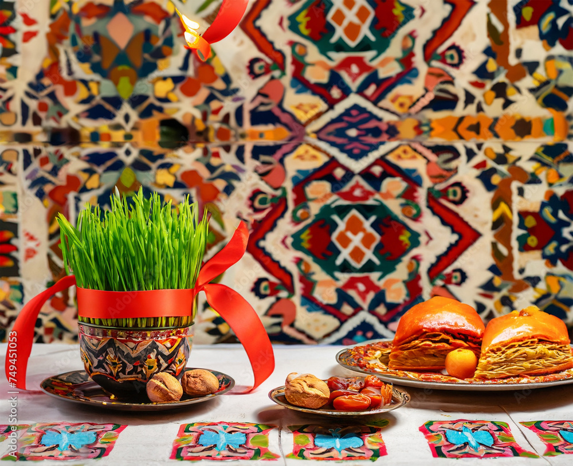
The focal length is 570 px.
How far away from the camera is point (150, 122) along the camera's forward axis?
1.16 meters

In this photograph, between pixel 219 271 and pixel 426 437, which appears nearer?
pixel 426 437

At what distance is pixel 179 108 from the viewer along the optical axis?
3.78 feet

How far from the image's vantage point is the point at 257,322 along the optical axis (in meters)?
0.79

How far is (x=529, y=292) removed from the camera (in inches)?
45.6

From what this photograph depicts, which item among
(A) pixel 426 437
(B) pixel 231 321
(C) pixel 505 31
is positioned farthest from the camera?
(C) pixel 505 31

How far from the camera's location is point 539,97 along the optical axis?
114 cm

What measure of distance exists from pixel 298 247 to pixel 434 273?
28 centimetres

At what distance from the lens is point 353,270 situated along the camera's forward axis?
1158mm

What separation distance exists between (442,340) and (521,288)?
44 centimetres

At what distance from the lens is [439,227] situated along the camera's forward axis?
115cm

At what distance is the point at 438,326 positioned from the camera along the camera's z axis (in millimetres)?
796

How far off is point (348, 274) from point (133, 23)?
66 centimetres

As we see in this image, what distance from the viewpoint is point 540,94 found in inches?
44.9

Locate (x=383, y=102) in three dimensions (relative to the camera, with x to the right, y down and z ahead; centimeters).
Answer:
(19, -26, 115)

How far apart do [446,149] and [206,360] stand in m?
0.62

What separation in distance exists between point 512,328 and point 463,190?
0.46m

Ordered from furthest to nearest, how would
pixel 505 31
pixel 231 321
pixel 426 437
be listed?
1. pixel 505 31
2. pixel 231 321
3. pixel 426 437

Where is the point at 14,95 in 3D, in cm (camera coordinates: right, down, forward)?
(-55, -28, 115)

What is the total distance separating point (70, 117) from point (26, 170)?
0.14m

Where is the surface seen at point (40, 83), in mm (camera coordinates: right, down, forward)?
(-493, -299, 1152)

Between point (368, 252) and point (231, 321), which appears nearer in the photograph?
point (231, 321)

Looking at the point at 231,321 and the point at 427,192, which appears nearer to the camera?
the point at 231,321
